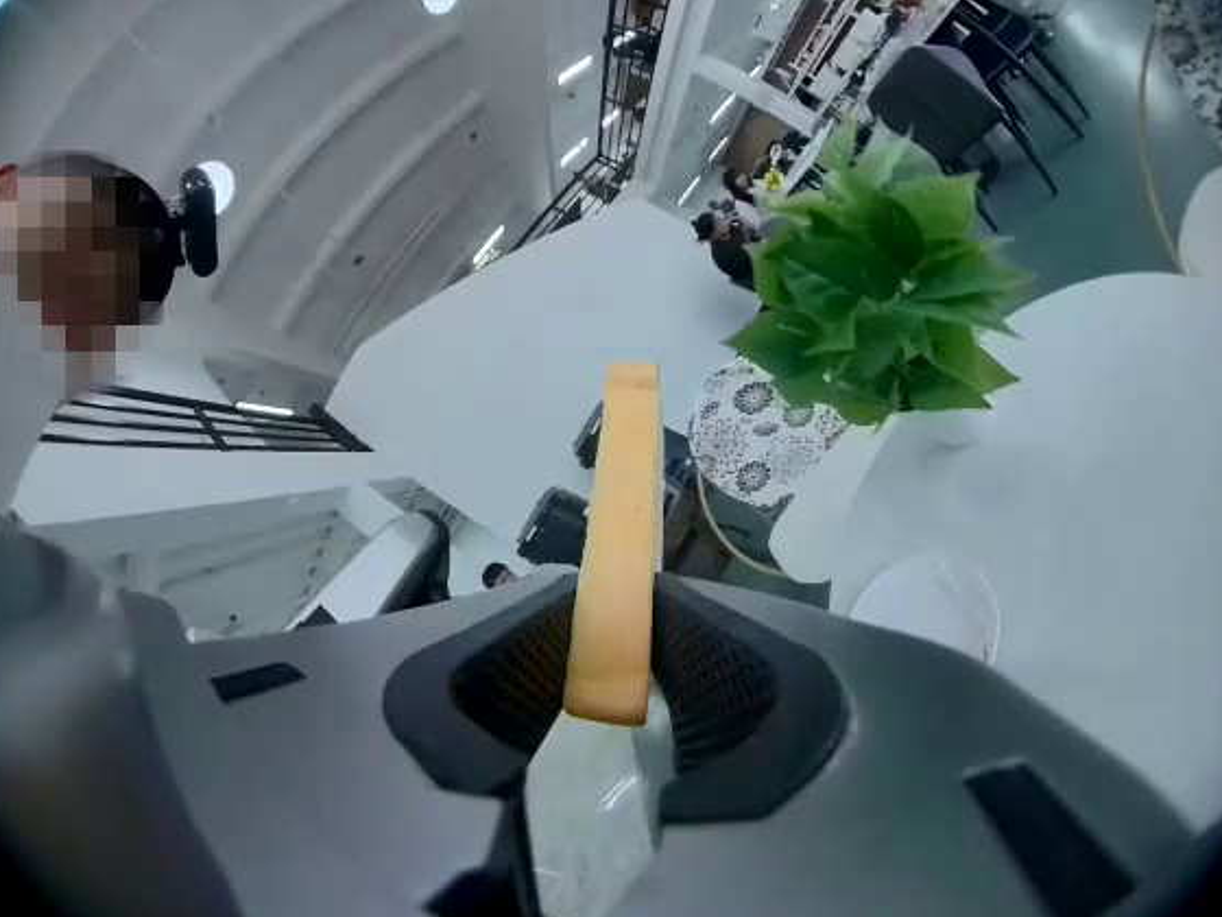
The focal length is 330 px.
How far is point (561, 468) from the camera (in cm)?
298.3
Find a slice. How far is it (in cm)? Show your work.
Pixel: (618, 514)
Opposite edges: (585, 538), (661, 548)
Apparent size = √((661 − 585)² + (548 − 538)²) = 77 px
Physical size ≈ 2.5 cm
Distance = focal length × physical size / apparent size = 330 × 2.5 / 77 = 10.7 cm
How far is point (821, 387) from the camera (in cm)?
22.0
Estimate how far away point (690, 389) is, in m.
3.25
